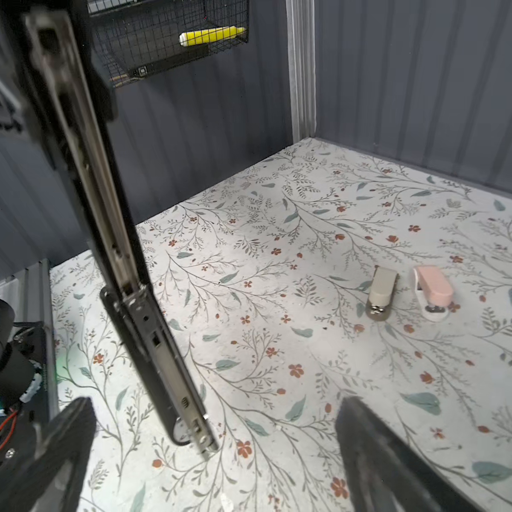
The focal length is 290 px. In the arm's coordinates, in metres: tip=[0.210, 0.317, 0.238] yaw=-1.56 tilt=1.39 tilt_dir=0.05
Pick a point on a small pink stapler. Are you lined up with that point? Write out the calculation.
Small pink stapler: at (431, 288)
Where the gripper would land if it went straight down: below the picture
Gap right in the picture ≈ 0.213 m
Gap up in the picture ≈ 0.184 m
Picture right, in the arm's axes = (cos(yaw), sin(yaw)) = (cos(-1.56), sin(-1.56)) = (0.011, -1.000)
Picture up, in the arm's axes = (-sin(yaw), cos(yaw)) = (1.000, 0.011)
Move = gap right · picture right + gap up · picture up = 0.213 · (0.011, -1.000) + 0.184 · (1.000, 0.011) = (0.186, -0.211) m
New position = tip + move = (0.210, 0.317) + (0.186, -0.211) = (0.396, 0.106) m
Length of the move = √(0.186² + (-0.211)²) = 0.281 m
Lined up (within 0.02 m)? 0.281 ≥ 0.02, so no
